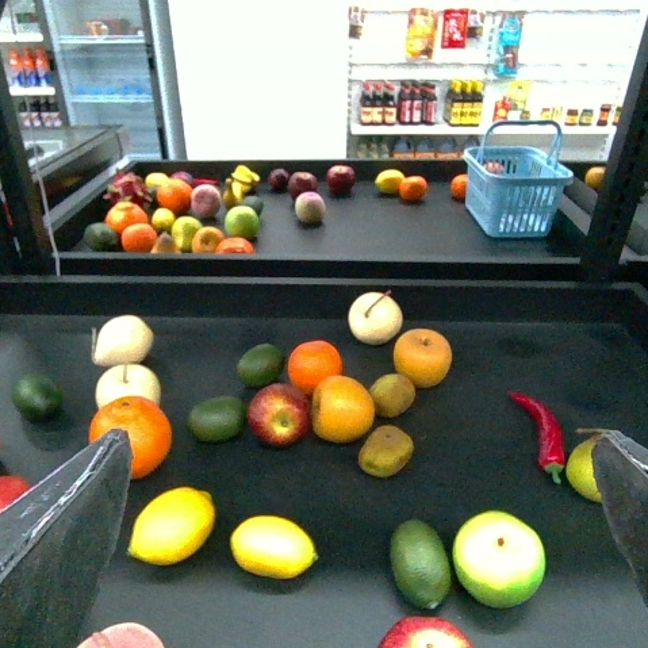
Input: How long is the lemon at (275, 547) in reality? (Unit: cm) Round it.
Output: 9 cm
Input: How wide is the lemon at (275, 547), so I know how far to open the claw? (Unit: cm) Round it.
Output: 6 cm
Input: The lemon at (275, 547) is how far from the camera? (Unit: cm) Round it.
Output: 52 cm
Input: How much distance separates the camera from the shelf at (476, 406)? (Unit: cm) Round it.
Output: 76 cm
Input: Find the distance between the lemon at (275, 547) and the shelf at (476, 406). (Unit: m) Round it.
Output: 0.37 m
